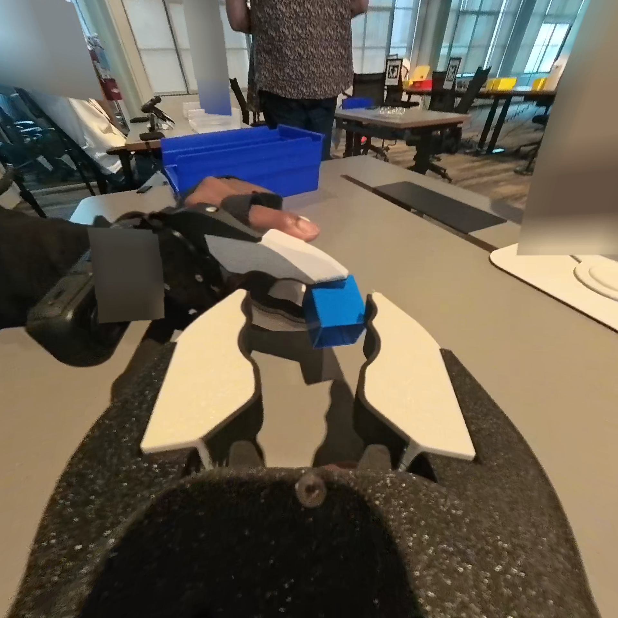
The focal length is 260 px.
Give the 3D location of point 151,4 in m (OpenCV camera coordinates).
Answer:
(-2.751, -5.331, 4.537)

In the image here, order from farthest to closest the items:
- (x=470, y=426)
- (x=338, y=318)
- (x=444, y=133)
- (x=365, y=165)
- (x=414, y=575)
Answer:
(x=444, y=133)
(x=365, y=165)
(x=338, y=318)
(x=470, y=426)
(x=414, y=575)

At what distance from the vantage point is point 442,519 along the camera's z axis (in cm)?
4.5

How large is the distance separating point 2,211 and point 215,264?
0.800 ft

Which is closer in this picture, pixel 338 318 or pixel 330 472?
pixel 330 472

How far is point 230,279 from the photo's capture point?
7.86 inches

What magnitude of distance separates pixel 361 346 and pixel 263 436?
115 mm

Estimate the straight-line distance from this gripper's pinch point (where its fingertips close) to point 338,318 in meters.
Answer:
0.026

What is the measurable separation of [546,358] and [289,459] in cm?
23.2

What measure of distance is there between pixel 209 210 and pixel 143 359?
16.4cm

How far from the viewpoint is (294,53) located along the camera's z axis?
41.31 inches

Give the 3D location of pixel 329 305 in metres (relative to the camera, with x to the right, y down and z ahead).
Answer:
(0.013, -0.002, 0.157)

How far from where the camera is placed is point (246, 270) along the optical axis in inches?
6.79

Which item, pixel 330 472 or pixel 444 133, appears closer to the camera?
pixel 330 472

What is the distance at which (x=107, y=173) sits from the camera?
5.086 ft

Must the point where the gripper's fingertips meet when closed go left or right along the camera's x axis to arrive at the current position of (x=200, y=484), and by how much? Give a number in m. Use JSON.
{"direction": "left", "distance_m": 0.020}

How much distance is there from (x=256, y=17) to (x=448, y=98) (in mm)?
3943

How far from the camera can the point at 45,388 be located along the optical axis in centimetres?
22.1

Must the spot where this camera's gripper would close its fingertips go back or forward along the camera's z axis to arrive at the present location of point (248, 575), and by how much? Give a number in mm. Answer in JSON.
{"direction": "back", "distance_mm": 104}

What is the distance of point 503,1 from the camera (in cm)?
497.6

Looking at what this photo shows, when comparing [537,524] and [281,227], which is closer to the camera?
[537,524]

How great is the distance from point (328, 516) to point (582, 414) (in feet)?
0.808

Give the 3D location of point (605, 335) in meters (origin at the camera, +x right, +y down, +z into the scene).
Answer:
(0.276, 0.025, 0.242)

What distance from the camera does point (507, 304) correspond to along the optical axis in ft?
0.916

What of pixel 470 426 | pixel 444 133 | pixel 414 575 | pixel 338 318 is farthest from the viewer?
pixel 444 133

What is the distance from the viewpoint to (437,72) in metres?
3.714

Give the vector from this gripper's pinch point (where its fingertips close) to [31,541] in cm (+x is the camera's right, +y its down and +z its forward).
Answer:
(-15.6, 14.2, 0.3)
